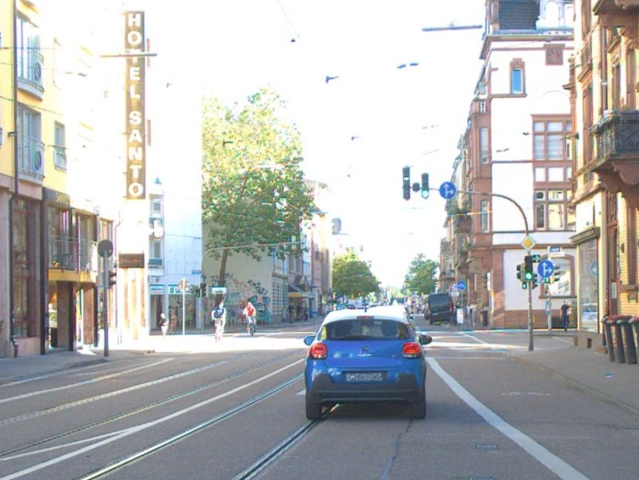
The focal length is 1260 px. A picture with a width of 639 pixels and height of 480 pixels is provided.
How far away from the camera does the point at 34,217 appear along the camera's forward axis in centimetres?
4233

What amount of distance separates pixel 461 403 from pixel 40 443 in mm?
7440

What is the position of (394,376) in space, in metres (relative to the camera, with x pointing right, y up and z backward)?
(1.00, -1.74, -16.71)

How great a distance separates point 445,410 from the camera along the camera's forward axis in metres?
19.0

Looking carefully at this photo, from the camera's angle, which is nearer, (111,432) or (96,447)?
(96,447)

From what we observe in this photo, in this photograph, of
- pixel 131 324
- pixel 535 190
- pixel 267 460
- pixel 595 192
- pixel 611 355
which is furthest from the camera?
pixel 535 190

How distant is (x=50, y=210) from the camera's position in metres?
44.6

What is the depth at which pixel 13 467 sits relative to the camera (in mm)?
12904

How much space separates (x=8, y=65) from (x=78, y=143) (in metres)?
8.00

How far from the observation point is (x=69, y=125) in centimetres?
4588

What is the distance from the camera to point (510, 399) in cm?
2124

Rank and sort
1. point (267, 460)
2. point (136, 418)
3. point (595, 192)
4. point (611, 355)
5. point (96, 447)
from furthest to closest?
1. point (595, 192)
2. point (611, 355)
3. point (136, 418)
4. point (96, 447)
5. point (267, 460)

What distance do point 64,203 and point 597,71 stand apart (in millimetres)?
18937

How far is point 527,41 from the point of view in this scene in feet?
249

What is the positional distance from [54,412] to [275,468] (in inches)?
350

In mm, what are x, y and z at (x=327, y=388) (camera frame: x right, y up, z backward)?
(101, -1887, -16731)

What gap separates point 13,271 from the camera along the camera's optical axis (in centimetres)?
3929

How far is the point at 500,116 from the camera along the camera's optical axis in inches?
2991

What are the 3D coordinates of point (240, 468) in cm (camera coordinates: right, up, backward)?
(-77, -215, -1239)

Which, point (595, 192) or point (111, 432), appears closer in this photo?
point (111, 432)

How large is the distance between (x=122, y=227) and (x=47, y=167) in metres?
10.7

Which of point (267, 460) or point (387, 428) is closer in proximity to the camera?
point (267, 460)

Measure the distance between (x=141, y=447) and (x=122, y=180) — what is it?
39.6 meters
